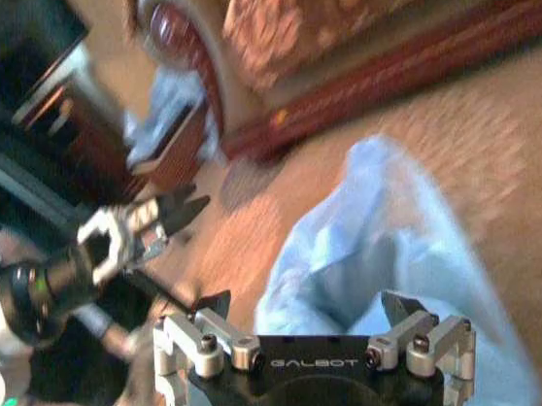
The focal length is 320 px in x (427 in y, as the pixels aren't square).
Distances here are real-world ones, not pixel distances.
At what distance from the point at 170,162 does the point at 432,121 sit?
1178mm

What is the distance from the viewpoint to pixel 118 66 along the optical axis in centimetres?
234.4

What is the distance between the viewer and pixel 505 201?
564 mm

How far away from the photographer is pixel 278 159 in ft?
3.881

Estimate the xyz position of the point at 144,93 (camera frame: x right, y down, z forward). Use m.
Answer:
(-0.964, -0.626, 2.455)

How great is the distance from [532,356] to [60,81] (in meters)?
2.530

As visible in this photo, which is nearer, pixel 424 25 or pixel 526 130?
pixel 526 130

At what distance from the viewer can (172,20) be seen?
945mm

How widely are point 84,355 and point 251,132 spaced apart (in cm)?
66.3

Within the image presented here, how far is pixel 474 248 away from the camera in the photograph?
0.557 meters

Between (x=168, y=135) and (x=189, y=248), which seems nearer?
(x=189, y=248)

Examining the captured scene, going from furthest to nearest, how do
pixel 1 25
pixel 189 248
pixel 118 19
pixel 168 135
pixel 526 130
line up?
pixel 118 19 → pixel 1 25 → pixel 168 135 → pixel 189 248 → pixel 526 130

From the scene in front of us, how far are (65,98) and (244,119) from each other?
1658mm

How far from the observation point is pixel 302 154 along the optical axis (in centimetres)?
109.4

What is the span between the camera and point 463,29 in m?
0.669

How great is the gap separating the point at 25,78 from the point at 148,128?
0.922 m

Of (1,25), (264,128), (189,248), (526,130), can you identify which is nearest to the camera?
(526,130)

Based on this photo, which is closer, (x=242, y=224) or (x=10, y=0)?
(x=242, y=224)

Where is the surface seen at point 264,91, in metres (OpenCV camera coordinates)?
(-0.018, -0.256, 0.973)

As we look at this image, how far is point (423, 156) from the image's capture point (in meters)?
0.745

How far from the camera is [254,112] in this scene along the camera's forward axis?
103.8cm

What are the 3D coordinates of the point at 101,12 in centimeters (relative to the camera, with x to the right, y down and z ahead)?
(-119.6, -101.3, 227.8)

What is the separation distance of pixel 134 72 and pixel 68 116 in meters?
0.518
